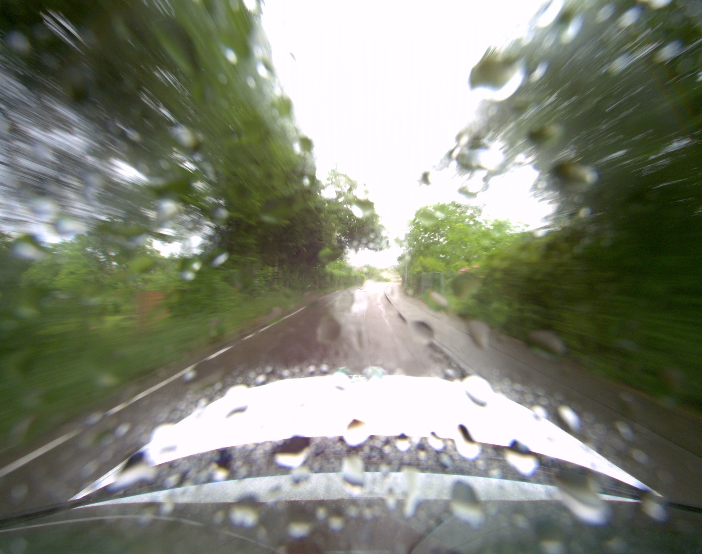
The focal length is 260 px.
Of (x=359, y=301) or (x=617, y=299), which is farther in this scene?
(x=359, y=301)

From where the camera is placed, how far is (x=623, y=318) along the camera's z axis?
10.8 feet

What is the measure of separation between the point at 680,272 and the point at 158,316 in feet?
26.4

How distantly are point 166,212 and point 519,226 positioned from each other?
5417 mm

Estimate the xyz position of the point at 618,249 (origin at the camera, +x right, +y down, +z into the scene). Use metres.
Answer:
(3.31, -0.33, 3.31)

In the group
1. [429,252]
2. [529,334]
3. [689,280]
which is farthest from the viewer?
[429,252]

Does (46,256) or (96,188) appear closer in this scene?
(46,256)

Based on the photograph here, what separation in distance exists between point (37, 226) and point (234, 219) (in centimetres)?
352

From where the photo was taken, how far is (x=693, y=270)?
257cm

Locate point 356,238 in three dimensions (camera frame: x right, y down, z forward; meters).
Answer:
(0.02, -2.57, 18.46)

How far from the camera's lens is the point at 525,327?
16.6ft

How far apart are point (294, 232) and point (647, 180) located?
1053cm

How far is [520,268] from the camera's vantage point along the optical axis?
5.45 metres

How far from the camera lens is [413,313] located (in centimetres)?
954

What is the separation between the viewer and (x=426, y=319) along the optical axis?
811cm

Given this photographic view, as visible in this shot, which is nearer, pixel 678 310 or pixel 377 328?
pixel 678 310

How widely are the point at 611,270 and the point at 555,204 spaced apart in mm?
1155

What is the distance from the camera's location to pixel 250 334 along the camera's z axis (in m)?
7.57

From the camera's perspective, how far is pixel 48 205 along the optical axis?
3292 millimetres

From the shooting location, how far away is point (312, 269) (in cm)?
1888

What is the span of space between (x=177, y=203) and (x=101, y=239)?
6.05 ft

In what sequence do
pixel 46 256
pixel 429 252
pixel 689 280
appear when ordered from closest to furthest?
1. pixel 689 280
2. pixel 46 256
3. pixel 429 252

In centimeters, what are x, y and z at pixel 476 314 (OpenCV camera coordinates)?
(356, 113, 775)
